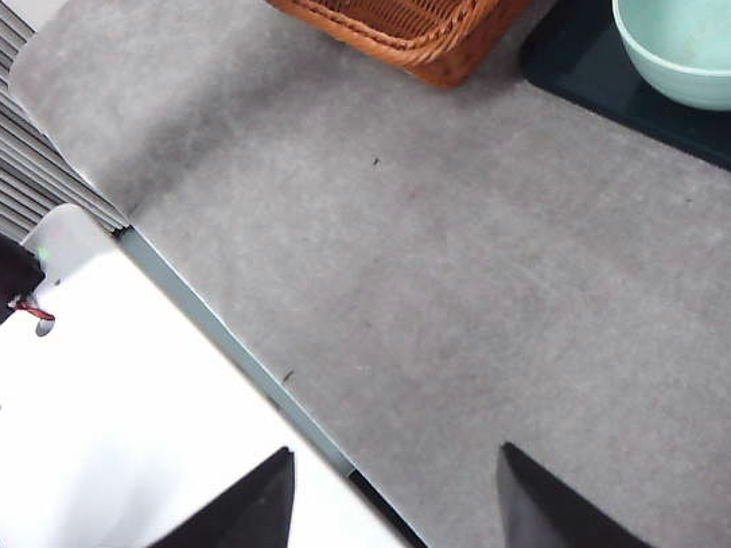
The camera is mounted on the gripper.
**Question:** Determine the left-right offset of the teal bowl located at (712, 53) from the fingertips.
**Answer:** Close to 18.2 cm right.

**Question:** how do i move the hand so it points straight at the brown wicker basket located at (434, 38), left/right and up/down
**Answer:** Translate 2.3 cm right and 9.6 cm up.

**Question:** How much further along its pointing direction must the tool tip go to reach the level of the teal bowl?
**Answer:** Approximately 27.5 cm.

**Question:** Looking at the wrist camera feed, what's the up/down separation between the teal bowl and the gripper's pointing line?
**Answer:** Nudge it 8.8 cm up.

**Question:** How far does the arm still need to advance before the fingertips are even with the brown wicker basket?
**Answer:** I'd say 28.1 cm.

